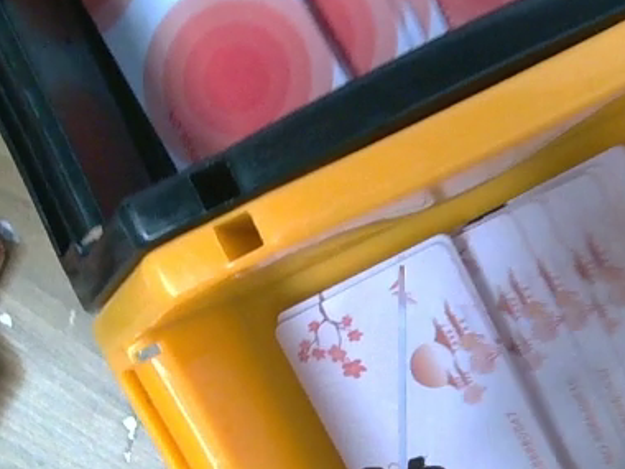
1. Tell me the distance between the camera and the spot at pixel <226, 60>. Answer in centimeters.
Approximately 18.3 cm.
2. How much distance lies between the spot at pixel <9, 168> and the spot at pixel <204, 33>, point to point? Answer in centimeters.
Approximately 7.4 cm.
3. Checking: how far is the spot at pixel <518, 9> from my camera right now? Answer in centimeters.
Approximately 10.5 cm.
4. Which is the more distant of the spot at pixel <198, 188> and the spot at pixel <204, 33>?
The spot at pixel <204, 33>.
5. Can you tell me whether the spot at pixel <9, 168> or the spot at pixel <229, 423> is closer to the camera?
The spot at pixel <229, 423>.
